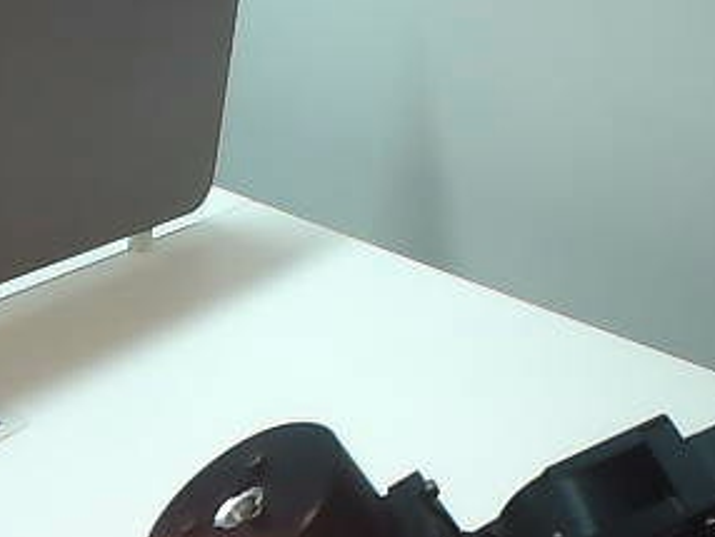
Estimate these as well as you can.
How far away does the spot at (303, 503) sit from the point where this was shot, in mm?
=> I'd say 294 mm.
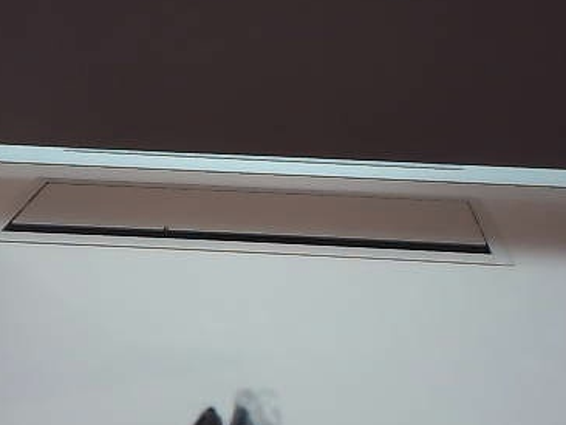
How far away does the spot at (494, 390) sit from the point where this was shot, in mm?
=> I'd say 394 mm.
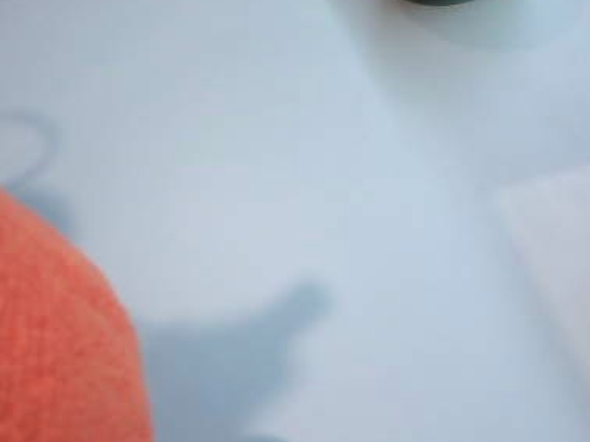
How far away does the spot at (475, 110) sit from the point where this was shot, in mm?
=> I'd say 325 mm.
